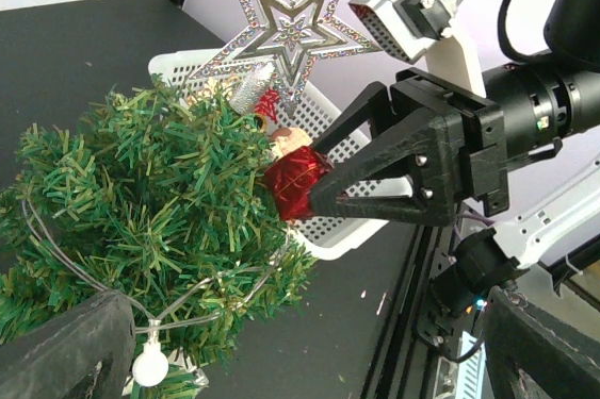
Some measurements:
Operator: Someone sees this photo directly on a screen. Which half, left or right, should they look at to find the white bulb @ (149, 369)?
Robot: left
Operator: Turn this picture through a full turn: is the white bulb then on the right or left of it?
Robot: left
